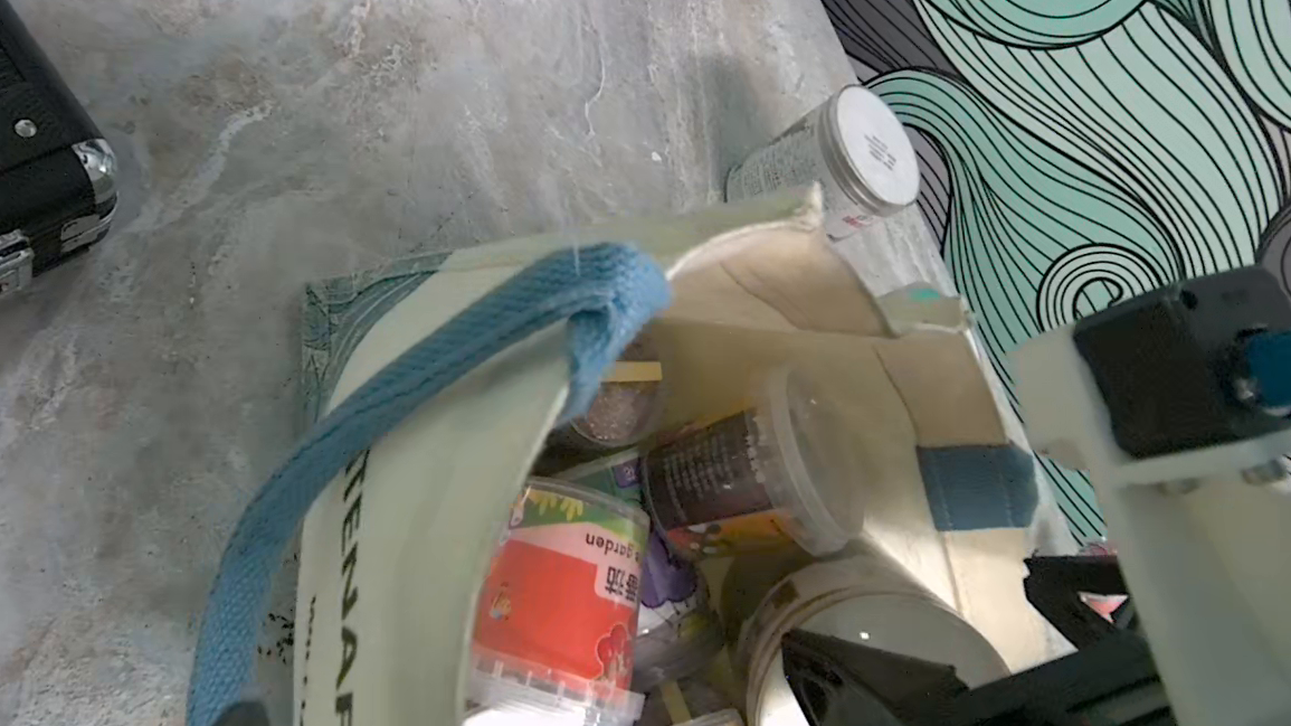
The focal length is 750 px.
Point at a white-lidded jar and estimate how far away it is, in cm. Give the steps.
Pixel: (848, 147)
Opposite edges: (790, 128), (862, 228)
Size in pixels = √((862 − 790)² + (228 − 128)²) = 123 px
Actual size ≈ 8.0 cm
Depth = focal length × actual size / size in pixels = 750 × 8.0 / 123 = 48.8 cm
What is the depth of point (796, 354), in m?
0.294
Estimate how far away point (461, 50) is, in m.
0.468
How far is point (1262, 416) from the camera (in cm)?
15.4
